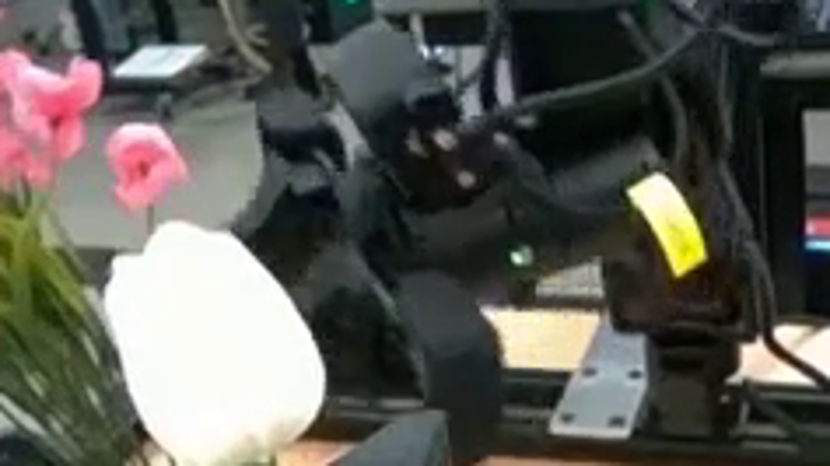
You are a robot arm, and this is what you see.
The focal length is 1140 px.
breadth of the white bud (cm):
3.5
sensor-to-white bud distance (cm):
21.2
